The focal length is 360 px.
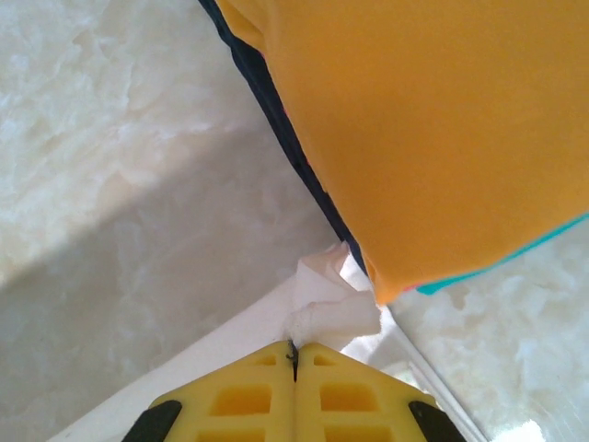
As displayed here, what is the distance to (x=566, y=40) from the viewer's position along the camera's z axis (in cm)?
9.3

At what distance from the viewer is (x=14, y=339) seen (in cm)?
23.5

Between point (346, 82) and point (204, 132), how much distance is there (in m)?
0.131

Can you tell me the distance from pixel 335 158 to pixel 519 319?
5.73 inches

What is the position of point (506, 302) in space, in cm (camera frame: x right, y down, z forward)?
(11.1, 4.0, 18.7)

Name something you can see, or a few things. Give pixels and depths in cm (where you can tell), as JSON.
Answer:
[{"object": "orange shirt", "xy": [433, 129], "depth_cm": 10.3}, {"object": "teal shirt", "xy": [515, 253]}]

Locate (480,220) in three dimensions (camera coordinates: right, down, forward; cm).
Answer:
(5.1, -0.1, 9.9)

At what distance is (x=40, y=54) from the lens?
24.2 centimetres

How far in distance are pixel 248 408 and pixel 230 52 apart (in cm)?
20.7

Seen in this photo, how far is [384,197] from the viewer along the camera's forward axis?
0.352 ft

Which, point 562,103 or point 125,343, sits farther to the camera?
point 125,343

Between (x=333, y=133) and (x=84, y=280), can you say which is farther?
(x=84, y=280)

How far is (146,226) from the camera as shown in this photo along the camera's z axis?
22.3 cm

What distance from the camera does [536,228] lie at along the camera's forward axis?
0.095 metres

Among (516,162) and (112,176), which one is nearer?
(516,162)

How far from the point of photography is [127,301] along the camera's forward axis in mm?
223

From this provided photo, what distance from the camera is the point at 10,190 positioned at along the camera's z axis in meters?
0.241

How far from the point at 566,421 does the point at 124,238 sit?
0.263 meters
